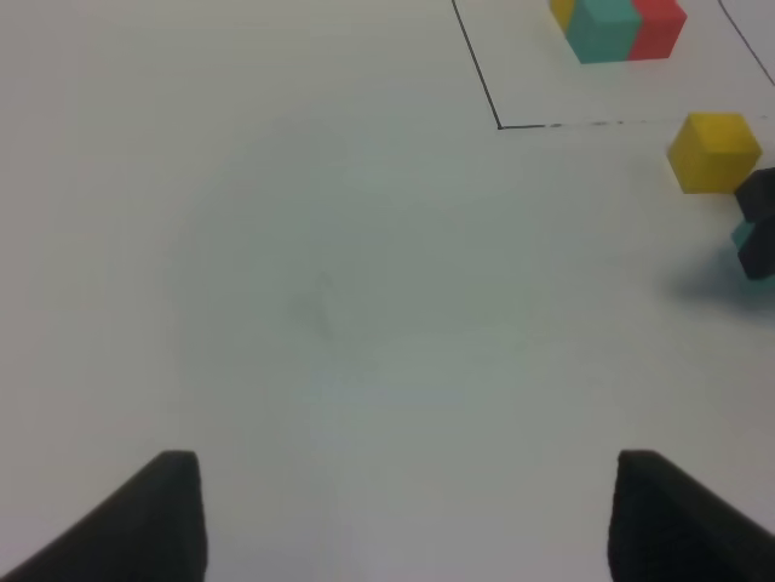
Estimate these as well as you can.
### In 3D, how far are the fingertips from the yellow cube at (x=715, y=152) in meters? Leave out the unit.
0.425

